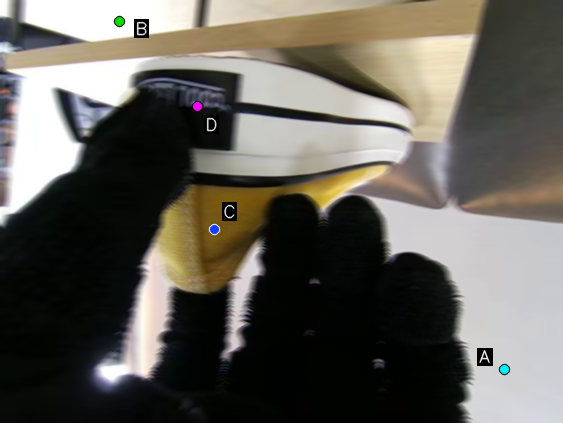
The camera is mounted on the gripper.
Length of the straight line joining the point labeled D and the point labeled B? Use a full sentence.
The distance of the point labeled D from the point labeled B is about 54.7 centimetres.
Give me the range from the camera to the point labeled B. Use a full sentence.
The photo places the point labeled B at a depth of 50.9 centimetres.
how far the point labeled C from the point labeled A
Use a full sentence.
The segment joining the point labeled C and the point labeled A has a length of 28.5 centimetres.
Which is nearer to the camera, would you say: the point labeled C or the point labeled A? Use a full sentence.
Of the point labeled C and the point labeled A, the camera is closer to the point labeled C.
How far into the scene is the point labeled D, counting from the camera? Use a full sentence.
The z-distance from the camera to the point labeled D is 10.0 centimetres.
